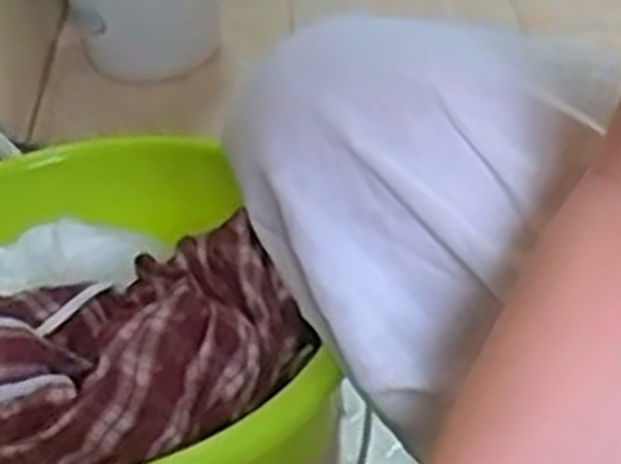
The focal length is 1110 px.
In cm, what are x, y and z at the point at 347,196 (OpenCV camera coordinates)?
(1.5, -1.4, 45.4)

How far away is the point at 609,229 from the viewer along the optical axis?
36.1 centimetres

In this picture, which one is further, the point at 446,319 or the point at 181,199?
the point at 181,199

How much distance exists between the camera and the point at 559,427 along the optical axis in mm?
359

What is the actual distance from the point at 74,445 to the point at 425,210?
198mm

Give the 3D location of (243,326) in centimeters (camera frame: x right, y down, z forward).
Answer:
(-3.5, 5.0, 59.4)

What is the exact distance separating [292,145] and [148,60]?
878 millimetres

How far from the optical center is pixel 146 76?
1.353 metres

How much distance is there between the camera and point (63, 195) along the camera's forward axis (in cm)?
74.8

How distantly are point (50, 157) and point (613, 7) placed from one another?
3.487ft

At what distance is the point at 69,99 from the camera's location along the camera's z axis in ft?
4.472

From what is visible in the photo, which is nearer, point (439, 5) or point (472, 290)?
point (472, 290)

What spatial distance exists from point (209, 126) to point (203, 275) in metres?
0.767

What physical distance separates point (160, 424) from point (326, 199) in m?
0.149

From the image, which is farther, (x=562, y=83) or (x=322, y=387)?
(x=322, y=387)

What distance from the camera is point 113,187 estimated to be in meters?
0.761

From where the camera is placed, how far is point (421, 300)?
45.2 centimetres

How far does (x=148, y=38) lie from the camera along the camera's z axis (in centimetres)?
127.2

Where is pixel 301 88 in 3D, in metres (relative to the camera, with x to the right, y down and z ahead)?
(-0.004, -0.061, 0.468)

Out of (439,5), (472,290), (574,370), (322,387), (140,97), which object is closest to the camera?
(574,370)

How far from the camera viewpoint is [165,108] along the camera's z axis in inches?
53.35

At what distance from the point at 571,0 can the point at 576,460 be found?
130.7cm

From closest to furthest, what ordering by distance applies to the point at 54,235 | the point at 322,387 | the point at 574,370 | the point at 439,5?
the point at 574,370 < the point at 322,387 < the point at 54,235 < the point at 439,5
